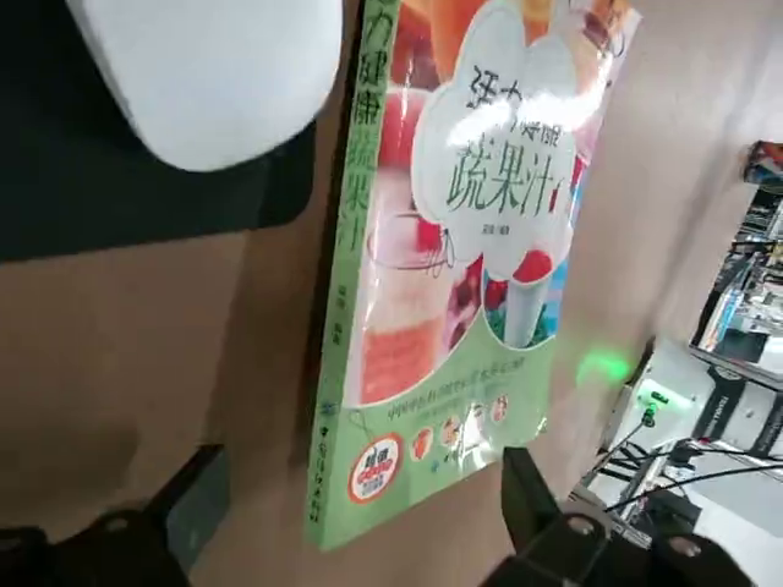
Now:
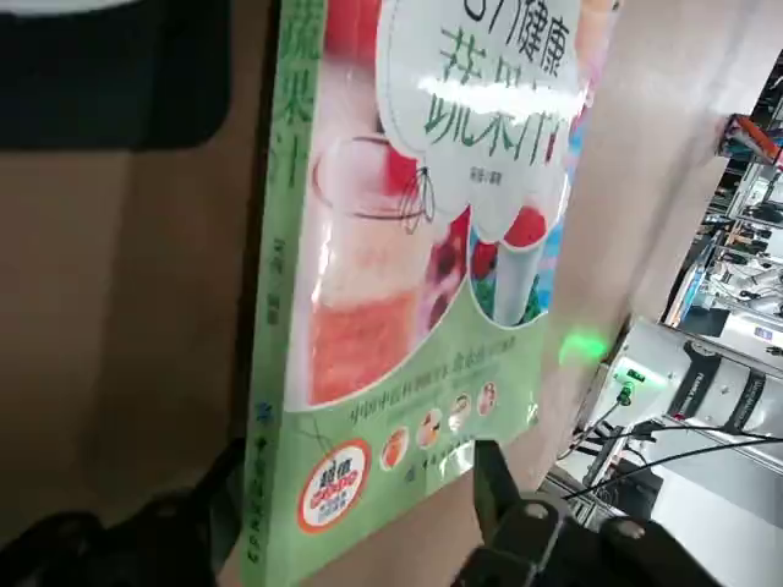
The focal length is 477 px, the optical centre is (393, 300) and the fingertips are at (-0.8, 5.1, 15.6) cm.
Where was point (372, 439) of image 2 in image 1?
[404, 434]
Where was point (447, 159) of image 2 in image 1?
[463, 221]
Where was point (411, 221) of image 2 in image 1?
[436, 269]
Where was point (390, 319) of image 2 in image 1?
[420, 342]
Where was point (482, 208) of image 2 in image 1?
[493, 254]
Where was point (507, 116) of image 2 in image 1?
[513, 183]
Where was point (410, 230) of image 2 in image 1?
[435, 275]
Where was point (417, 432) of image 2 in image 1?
[440, 432]
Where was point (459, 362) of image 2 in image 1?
[475, 377]
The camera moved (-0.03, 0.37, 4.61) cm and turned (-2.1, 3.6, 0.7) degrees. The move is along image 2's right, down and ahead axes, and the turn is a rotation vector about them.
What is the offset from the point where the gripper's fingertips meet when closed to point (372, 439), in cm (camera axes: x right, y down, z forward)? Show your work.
Match in image 1: (404, 434)
Lens distortion: small
Corrected for the turn = (404, 434) rotated by (2.1, -3.6, -0.7) degrees = (376, 415)
Disparity in y = 415 - 439 = -24 px
Pixels from centre = 415 - 300 = 115 px
Depth = (focal length * move down - pixels from centre * move ahead) / disparity = (477 * 0.37 - 115 * 4.61) / (-24) = (176.49 - 530.15) / (-24) = -353.66 / (-24) = 14.7 cm
Right of the camera = (x - centre x) * depth / focal length = (372 - 393) * 14.7 / 477 = -0.6 cm
Down from the camera = (y - centre y) * depth / focal length = (439 - 300) * 14.7 / 477 = 4.3 cm
From the fingertips = (right, down, depth) - fingertips = (-0.6, 4.3, 14.7) - (-0.8, 5.1, 15.6) = (0.2, -0.8, -0.9) cm
Between the fingers? yes
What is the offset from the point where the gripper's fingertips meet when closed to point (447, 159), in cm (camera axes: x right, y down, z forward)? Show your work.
Match in image 1: (463, 221)
Lens distortion: small
Corrected for the turn = (463, 221) rotated by (2.1, -3.6, -0.7) degrees = (432, 203)
Disparity in y = 203 - 159 = 44 px
Pixels from centre = 203 - 300 = -97 px
Depth = (focal length * move down - pixels from centre * move ahead) / disparity = (477 * 0.37 - (-97) * 4.61) / 44 = (176.49 - (-447.17)) / 44 = 623.66 / 44 = 14.2 cm
Right of the camera = (x - centre x) * depth / focal length = (447 - 393) * 14.2 / 477 = 1.6 cm
Down from the camera = (y - centre y) * depth / focal length = (159 - 300) * 14.2 / 477 = -4.2 cm
From the fingertips = (right, down, depth) - fingertips = (1.6, -4.2, 14.2) - (-0.8, 5.1, 15.6) = (2.4, -9.3, -1.4) cm
Between the fingers? no
